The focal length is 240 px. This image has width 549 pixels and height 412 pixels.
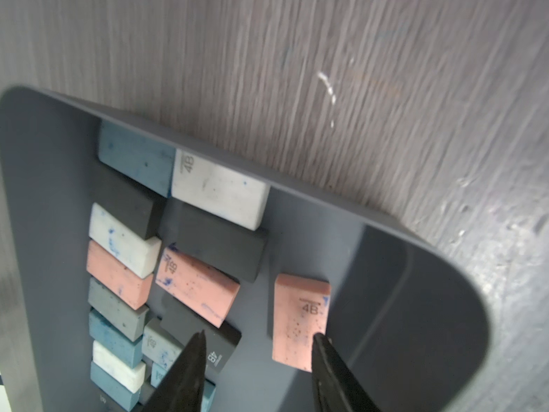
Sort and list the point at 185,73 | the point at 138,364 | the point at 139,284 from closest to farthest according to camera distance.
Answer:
the point at 185,73 < the point at 139,284 < the point at 138,364

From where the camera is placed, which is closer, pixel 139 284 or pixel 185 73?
pixel 185 73

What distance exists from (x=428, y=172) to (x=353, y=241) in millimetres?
37

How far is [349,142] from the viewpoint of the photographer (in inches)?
3.72

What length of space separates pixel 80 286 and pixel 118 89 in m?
0.120

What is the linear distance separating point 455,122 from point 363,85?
3.3 cm

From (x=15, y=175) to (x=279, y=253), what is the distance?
12.8cm

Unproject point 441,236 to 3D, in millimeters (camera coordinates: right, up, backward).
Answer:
(65, -11, -94)

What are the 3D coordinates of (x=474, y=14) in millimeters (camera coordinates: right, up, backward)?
(60, 54, -75)

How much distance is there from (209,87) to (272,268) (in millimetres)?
85

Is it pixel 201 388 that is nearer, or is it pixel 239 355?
pixel 201 388

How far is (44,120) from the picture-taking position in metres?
0.104

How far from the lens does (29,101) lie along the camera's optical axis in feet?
0.314

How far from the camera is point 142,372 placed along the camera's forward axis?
0.537 ft

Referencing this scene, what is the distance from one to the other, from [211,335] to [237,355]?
2.6cm

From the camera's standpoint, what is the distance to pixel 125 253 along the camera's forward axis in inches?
5.22

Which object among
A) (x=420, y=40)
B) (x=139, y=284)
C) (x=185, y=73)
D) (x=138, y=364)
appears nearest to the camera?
(x=420, y=40)

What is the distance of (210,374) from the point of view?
0.518 ft

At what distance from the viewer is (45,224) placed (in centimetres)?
12.2

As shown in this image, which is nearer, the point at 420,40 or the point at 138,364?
the point at 420,40

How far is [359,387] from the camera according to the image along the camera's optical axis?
65mm

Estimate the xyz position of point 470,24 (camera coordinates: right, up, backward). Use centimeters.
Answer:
(6.0, 5.2, -7.6)

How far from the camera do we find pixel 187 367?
74 mm
